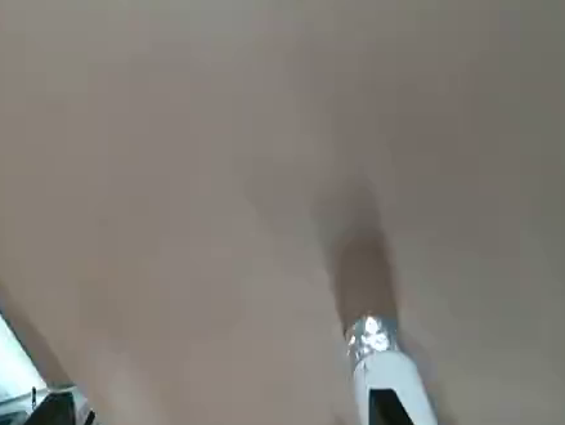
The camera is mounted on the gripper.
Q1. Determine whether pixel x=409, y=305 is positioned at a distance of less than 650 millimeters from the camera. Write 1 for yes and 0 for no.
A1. 1

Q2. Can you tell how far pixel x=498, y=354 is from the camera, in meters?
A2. around 0.536 meters

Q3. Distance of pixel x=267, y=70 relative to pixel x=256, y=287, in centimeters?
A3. around 21.5 centimeters

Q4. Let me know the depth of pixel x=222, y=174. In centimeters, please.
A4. around 46.9 centimeters

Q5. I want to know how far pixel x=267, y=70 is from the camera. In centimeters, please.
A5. around 43.7 centimeters

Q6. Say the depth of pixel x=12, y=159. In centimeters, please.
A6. around 46.4 centimeters

